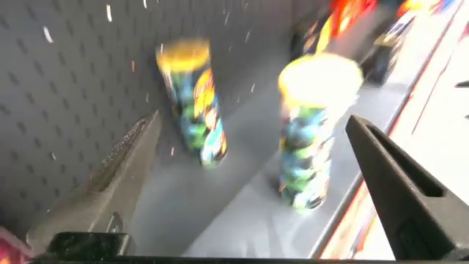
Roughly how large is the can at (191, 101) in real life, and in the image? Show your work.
Actual size ≈ 21.5 cm
Endpoints: (180, 40), (203, 165)
Apparent size = sqrt((203 - 180)^2 + (165 - 40)^2) = 127 px
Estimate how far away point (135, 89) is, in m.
0.35
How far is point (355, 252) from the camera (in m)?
0.31
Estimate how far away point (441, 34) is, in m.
0.79
